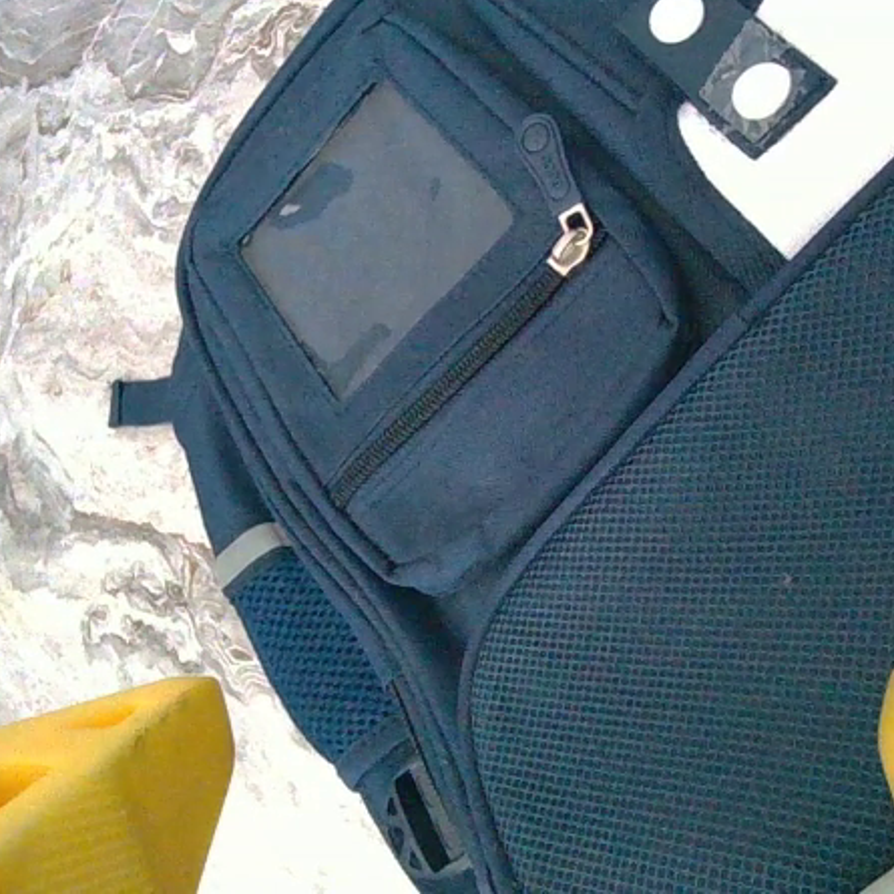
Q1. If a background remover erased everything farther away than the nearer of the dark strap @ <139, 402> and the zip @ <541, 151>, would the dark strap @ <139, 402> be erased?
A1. yes

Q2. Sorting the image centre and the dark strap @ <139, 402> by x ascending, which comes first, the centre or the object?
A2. the object

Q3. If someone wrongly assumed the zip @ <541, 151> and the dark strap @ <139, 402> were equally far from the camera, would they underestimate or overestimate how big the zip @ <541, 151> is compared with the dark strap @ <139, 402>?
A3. overestimate

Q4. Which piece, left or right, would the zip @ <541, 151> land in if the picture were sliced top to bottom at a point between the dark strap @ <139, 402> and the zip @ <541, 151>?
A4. right

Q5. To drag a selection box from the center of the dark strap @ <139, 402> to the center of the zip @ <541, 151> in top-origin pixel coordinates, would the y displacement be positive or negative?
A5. negative

